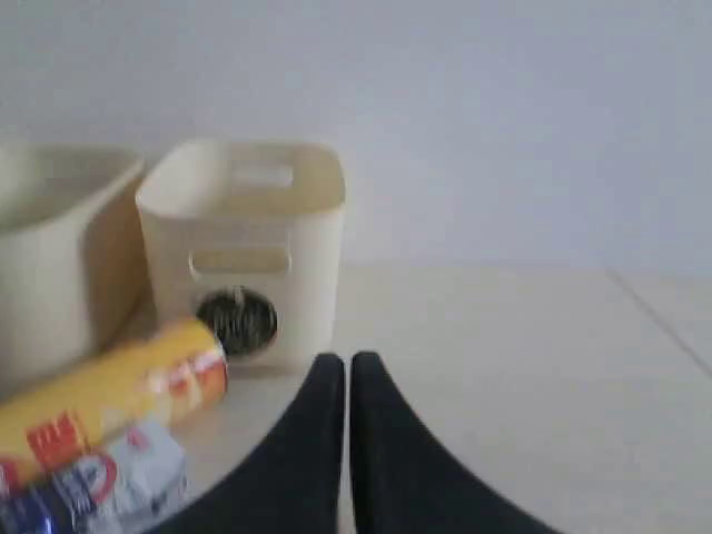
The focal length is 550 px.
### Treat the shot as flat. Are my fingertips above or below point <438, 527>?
The fingertips appear above point <438, 527> in the shot.

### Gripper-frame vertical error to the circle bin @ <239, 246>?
The up/down offset of the circle bin @ <239, 246> from the tool axis, in the end effector's frame, is 8 cm down.

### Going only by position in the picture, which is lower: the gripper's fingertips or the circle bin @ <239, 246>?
The gripper's fingertips are lower in the picture.

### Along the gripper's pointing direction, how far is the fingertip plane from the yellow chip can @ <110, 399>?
That'd be 20 cm.

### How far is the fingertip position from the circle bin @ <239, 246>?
My estimate: 32 cm.

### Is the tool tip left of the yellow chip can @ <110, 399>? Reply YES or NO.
NO.

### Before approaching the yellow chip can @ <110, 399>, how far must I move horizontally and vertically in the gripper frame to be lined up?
You'd move 16 cm to the left and 15 cm down.

